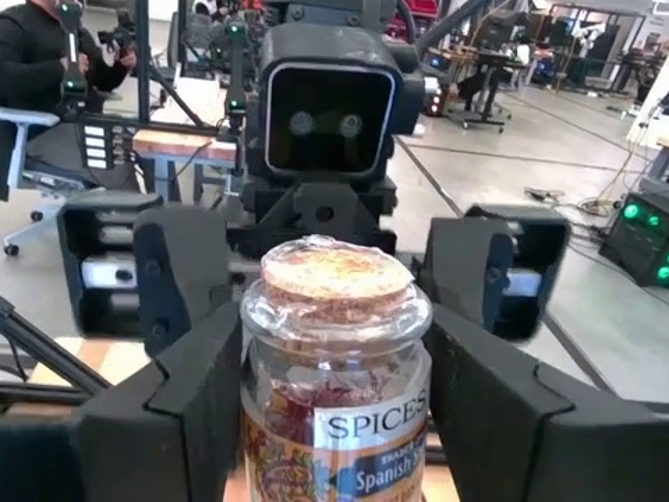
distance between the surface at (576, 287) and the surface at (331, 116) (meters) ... 3.18
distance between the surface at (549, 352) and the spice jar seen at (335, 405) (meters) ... 2.55
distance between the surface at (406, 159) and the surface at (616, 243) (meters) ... 2.03
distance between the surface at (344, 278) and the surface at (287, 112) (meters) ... 0.10
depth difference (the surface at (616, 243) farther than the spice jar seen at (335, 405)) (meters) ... 3.32
